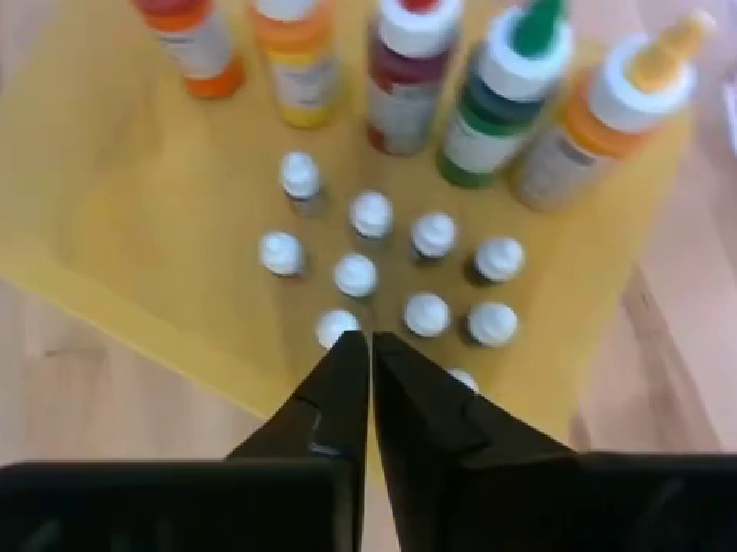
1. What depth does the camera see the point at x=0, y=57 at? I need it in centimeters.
26.6
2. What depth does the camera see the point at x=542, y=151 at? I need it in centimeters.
21.0
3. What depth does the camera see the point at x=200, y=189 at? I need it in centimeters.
25.5
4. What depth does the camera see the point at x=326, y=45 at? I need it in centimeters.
20.2
